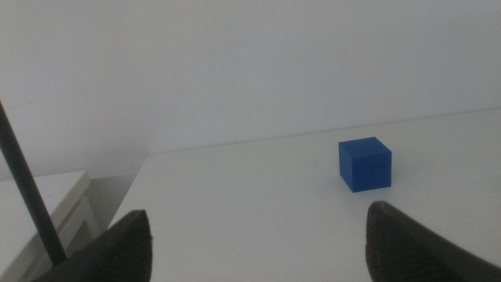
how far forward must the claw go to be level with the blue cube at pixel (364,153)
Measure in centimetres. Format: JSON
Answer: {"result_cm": 29.2}
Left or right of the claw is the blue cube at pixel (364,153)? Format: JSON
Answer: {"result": "right"}
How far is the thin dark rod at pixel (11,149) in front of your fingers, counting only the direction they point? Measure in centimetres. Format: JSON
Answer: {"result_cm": 23.5}
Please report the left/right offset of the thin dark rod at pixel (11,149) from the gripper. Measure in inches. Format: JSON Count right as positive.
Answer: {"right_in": -9.7}
